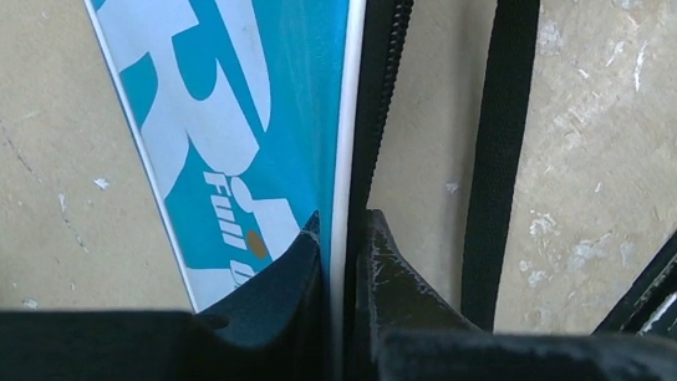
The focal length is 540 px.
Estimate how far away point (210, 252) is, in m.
0.225
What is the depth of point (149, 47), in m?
0.214
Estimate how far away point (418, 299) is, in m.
0.086
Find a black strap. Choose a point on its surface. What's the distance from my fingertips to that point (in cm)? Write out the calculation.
Where the fingertips would meet: pixel (354, 222), depth ≈ 14.8 cm
Black strap: pixel (512, 49), depth ≈ 24.2 cm
Forward = object depth - fingertip depth = 24.2 - 14.8 = 9.4 cm
Right of the fingertips ≈ 6.6 cm
Down from the fingertips ≈ -6.2 cm
Straight-line distance = √(forward² + right² + down²) = √(9.4² + 6.6² + (-6.2)²) = 13.1 cm
